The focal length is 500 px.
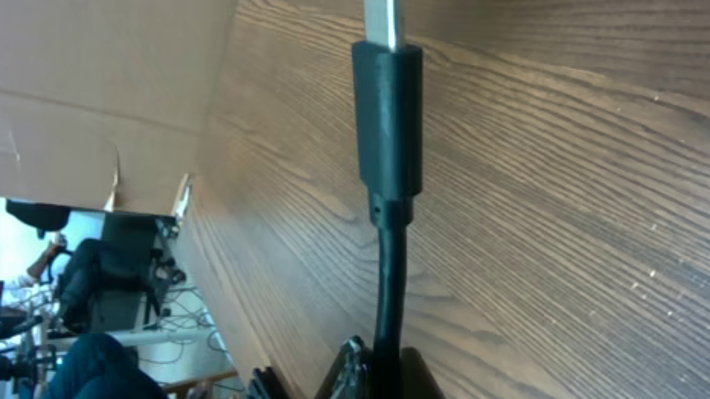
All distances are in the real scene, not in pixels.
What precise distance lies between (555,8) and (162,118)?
646mm

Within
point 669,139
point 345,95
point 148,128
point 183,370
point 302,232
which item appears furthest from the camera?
point 183,370

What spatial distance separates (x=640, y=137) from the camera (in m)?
0.241

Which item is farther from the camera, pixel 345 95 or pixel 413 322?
pixel 345 95

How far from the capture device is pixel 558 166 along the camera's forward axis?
0.915 feet

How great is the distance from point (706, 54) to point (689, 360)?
0.469 ft

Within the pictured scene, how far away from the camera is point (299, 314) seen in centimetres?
50.6

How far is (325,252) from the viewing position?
0.478m

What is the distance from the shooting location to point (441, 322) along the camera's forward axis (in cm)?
34.4

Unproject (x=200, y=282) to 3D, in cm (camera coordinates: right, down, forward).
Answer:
(-22.7, 12.3, 75.5)

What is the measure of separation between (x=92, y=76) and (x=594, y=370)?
2.391ft

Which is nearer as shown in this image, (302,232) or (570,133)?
(570,133)

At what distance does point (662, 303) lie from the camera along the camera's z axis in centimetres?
22.5

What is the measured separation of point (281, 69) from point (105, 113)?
0.306 metres

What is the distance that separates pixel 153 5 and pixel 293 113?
319 mm

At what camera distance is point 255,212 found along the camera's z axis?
622 millimetres

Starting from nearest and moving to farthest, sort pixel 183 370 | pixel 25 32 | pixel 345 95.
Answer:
pixel 345 95
pixel 25 32
pixel 183 370

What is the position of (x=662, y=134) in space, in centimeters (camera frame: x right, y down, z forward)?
(15.2, -3.2, 23.2)

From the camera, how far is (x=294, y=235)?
0.531 metres

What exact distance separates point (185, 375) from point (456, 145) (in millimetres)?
3063

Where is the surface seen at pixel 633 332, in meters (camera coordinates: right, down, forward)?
(0.138, 0.066, 0.235)

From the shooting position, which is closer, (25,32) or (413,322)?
(413,322)

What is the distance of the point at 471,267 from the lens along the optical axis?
326 mm
